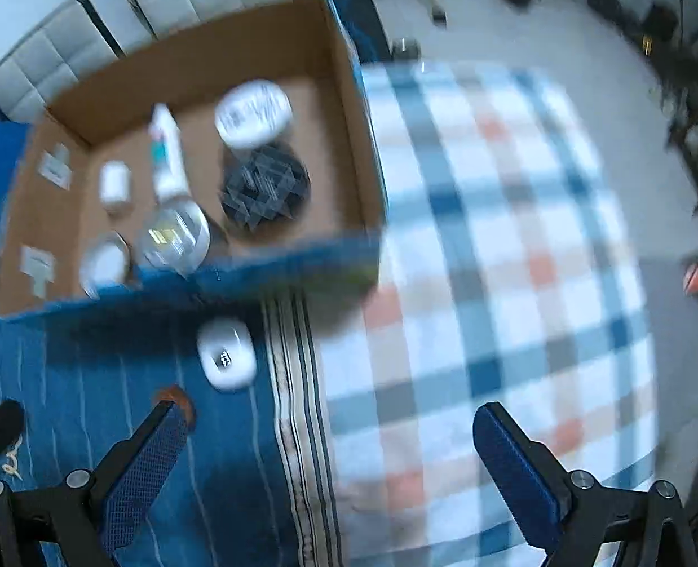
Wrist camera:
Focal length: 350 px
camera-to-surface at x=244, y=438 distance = 236 millimeters.
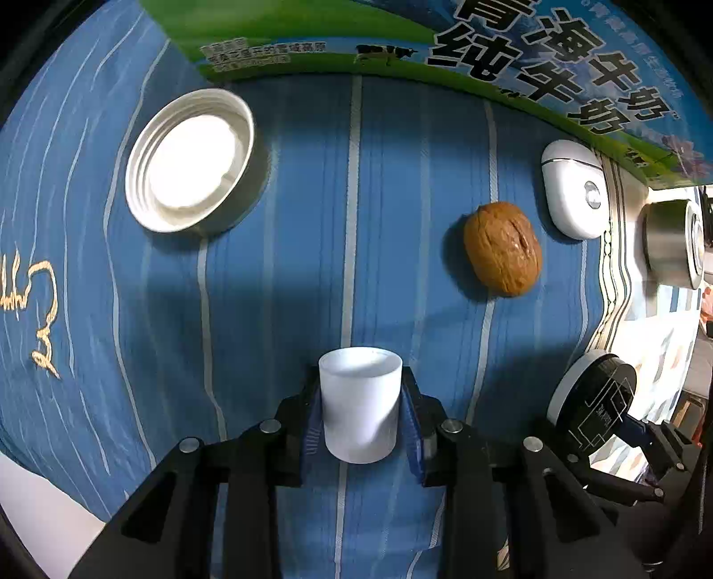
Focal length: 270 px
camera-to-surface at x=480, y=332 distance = 112 millimeters.
